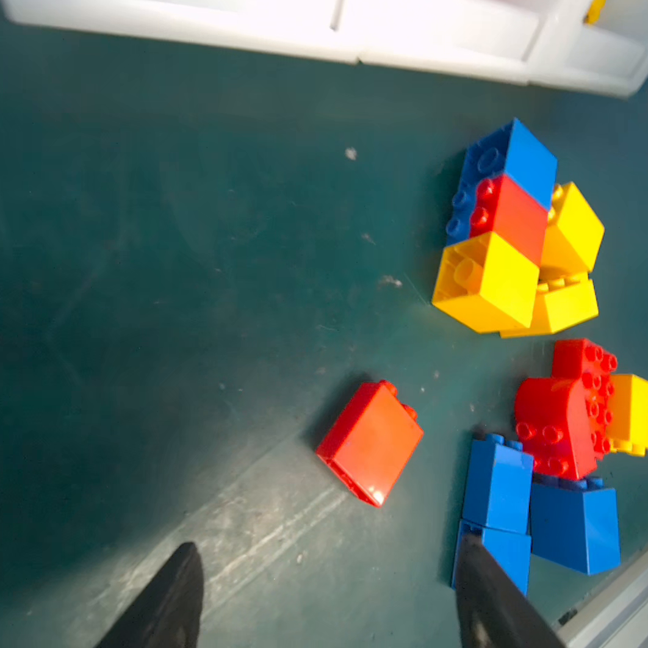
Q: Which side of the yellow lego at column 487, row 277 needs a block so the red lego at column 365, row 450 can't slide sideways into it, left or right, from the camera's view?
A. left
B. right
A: A.
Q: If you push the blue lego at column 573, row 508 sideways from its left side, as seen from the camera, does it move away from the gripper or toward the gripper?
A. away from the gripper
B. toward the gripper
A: A.
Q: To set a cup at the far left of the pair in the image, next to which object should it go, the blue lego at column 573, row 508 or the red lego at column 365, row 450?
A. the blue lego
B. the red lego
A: B.
